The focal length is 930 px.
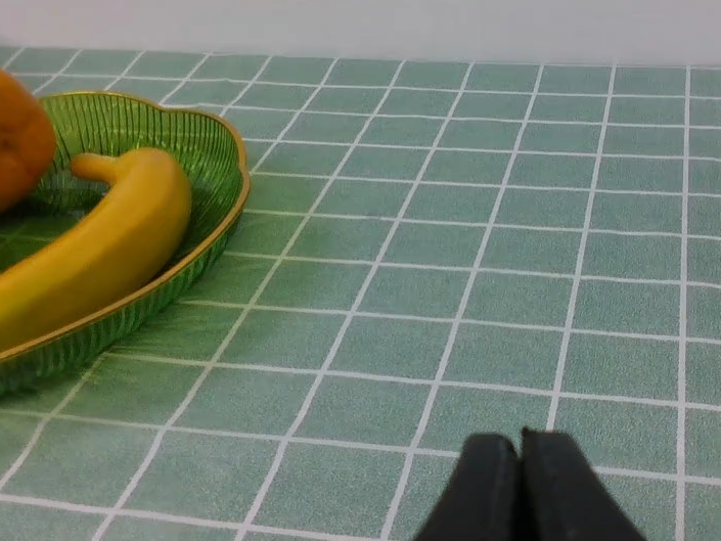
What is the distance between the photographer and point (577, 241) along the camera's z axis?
43.3 cm

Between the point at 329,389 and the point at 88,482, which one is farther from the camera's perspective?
the point at 329,389

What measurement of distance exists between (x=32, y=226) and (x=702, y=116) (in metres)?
0.369

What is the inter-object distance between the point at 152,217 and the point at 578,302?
19.4 cm

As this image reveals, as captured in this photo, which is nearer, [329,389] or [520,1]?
[329,389]

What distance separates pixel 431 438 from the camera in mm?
340

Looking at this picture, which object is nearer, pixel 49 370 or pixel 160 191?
pixel 49 370

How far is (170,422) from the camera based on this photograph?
0.367 m

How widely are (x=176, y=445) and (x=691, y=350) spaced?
202mm

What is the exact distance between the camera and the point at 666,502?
30.1 cm

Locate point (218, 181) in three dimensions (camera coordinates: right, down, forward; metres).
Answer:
(-0.071, -0.045, 0.481)

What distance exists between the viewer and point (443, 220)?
46.3cm

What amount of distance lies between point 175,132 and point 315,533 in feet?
0.880

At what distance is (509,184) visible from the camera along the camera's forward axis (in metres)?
0.484

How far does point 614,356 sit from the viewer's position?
0.363 meters

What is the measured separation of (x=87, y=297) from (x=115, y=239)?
0.097 ft

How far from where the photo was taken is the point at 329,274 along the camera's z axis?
1.428 ft

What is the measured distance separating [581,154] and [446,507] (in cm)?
43.1

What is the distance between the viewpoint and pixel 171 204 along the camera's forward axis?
1.460ft

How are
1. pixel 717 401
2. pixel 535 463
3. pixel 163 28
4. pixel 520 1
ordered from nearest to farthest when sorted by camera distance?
1. pixel 535 463
2. pixel 717 401
3. pixel 520 1
4. pixel 163 28

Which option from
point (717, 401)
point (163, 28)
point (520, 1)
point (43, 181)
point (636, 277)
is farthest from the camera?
point (163, 28)

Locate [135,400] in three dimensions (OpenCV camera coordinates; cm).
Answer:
(-8.7, 5.1, 38.0)

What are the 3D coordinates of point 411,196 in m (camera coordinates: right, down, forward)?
(0.027, -0.039, 0.486)
